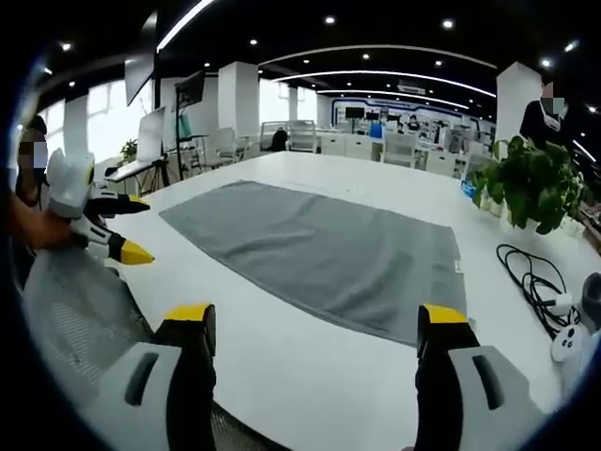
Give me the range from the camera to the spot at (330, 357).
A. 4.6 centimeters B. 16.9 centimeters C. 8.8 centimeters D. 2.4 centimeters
B

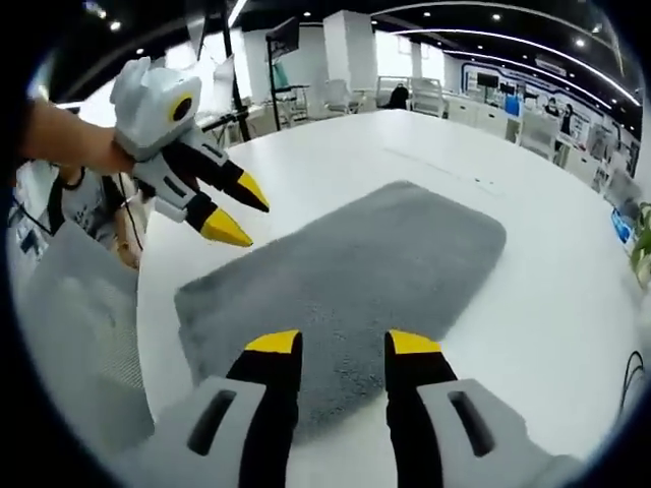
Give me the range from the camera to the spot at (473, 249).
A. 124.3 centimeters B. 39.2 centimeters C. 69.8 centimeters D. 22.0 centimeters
D

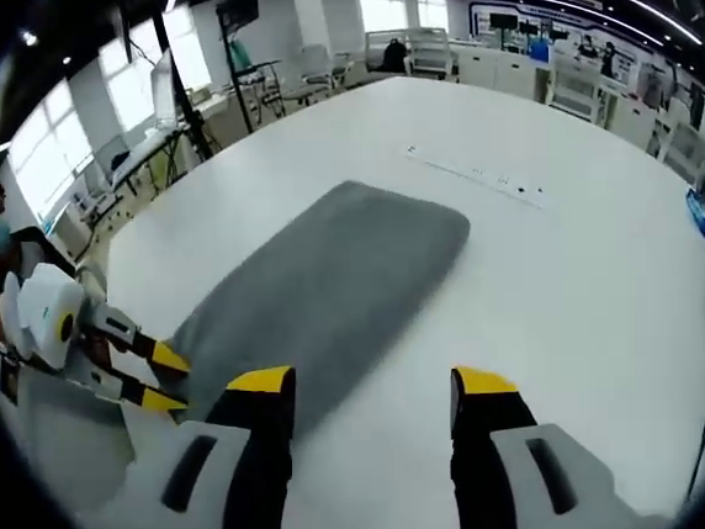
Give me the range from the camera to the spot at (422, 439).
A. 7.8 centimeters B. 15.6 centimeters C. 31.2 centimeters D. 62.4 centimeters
B

